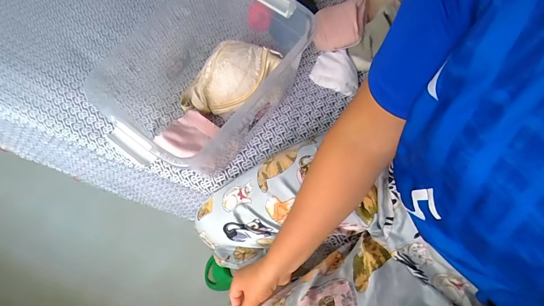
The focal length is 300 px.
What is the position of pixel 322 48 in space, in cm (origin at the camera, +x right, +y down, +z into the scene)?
(11.2, -23.1, 66.8)

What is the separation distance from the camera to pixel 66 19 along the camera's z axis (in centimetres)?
72.2

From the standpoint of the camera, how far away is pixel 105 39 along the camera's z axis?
2.292 ft

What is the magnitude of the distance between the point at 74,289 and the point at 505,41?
1201 millimetres

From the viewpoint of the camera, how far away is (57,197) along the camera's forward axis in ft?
3.19

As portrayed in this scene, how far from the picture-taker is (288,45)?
0.70 meters

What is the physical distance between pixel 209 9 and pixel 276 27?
0.17m

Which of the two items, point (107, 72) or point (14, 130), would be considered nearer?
point (107, 72)

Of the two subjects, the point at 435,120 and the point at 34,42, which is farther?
the point at 34,42

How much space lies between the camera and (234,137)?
600mm

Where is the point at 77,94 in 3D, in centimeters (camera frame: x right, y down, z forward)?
(-41.8, -12.6, 65.1)

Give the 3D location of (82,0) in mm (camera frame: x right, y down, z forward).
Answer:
(-457, -367, 729)

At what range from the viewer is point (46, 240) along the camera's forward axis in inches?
38.97

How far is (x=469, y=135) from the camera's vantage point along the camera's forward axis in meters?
0.23

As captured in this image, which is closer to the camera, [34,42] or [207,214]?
[207,214]

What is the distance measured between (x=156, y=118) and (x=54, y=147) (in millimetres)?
301

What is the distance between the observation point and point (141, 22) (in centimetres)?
72.3

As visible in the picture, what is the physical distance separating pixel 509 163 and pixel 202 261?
0.93 m

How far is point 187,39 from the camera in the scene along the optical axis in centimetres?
69.2

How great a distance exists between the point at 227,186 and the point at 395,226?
0.883ft

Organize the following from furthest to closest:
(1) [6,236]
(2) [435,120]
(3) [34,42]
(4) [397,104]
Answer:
(1) [6,236]
(3) [34,42]
(4) [397,104]
(2) [435,120]

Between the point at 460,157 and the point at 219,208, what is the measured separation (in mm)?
360

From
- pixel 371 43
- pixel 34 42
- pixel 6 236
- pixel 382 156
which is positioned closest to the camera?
pixel 382 156
